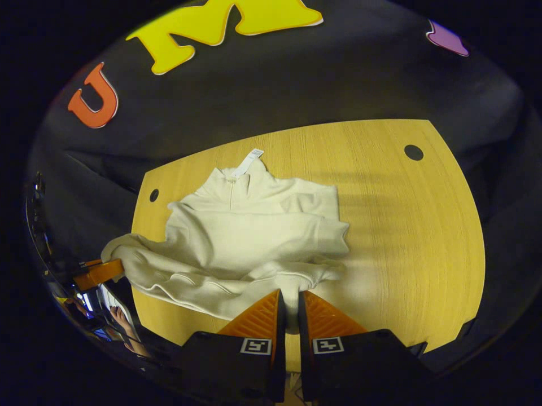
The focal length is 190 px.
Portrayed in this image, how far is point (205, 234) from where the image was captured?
437 mm

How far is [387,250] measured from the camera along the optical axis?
30.2 centimetres

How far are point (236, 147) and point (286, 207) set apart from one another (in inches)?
11.66

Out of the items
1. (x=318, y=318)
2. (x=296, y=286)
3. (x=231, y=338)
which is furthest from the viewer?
(x=296, y=286)

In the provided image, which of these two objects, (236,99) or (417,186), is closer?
(417,186)

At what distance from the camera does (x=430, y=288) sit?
226mm

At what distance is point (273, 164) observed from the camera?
18.53 inches

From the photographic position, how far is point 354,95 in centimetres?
33.4

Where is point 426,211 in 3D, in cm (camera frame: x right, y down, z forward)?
(34.6, 1.9, 29.4)

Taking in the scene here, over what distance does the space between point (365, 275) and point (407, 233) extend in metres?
0.138

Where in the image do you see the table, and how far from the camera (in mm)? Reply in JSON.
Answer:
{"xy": [414, 237], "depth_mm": 287}

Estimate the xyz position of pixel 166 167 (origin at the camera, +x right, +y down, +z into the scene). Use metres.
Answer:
(-0.430, -0.163, 0.641)

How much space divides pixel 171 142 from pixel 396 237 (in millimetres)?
711

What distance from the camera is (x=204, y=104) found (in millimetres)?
377

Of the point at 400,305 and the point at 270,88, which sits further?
the point at 270,88

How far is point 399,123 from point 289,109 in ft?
1.096

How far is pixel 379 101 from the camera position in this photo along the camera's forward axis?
0.339 m

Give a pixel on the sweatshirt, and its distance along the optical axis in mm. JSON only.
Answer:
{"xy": [250, 242], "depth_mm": 396}

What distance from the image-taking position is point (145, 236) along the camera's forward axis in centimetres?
54.6
